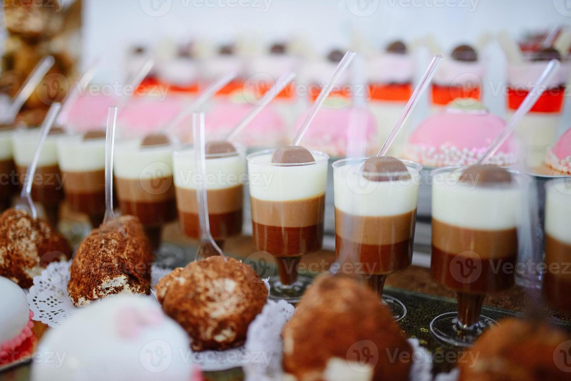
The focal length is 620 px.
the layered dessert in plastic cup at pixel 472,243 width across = 4 cm.
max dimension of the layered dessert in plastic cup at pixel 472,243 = 9 cm.
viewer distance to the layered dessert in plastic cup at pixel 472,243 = 32 cm.
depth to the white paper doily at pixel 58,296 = 38 cm.
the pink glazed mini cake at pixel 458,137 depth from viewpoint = 41 cm.
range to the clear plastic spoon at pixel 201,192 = 38 cm.
